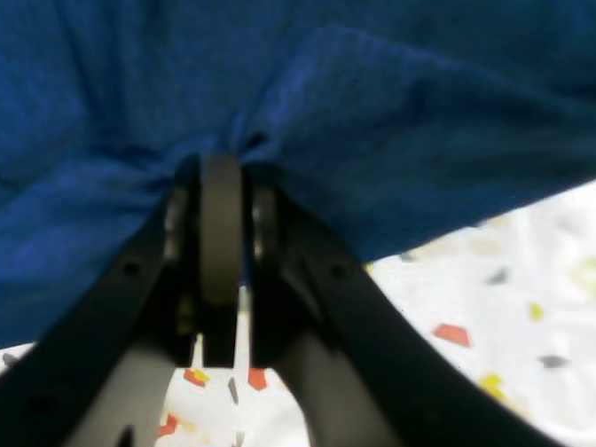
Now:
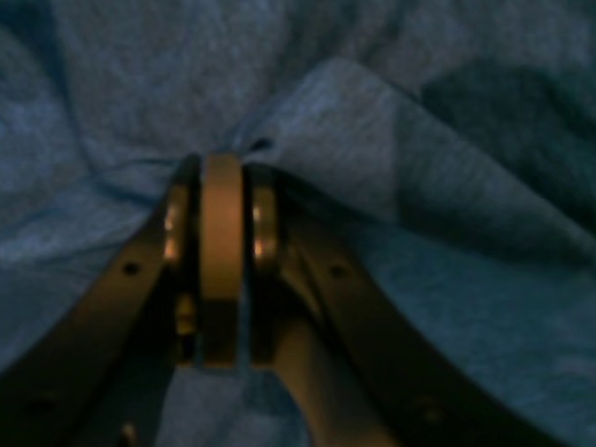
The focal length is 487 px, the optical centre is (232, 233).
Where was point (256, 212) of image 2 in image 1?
on the gripper
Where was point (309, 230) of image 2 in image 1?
on the gripper
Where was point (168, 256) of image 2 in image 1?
on the gripper
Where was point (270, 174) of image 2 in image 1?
on the gripper
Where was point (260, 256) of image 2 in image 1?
on the gripper
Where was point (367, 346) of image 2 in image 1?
on the gripper
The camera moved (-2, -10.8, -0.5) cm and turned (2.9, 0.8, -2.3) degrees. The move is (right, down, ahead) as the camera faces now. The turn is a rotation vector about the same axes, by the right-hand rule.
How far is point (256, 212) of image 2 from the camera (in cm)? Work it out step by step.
Same point in image 1: it moves with the camera, so can't triangulate
Estimated depth: about 9.5 cm
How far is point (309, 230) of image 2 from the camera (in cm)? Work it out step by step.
Same point in image 1: it moves with the camera, so can't triangulate
Estimated depth: about 9.2 cm
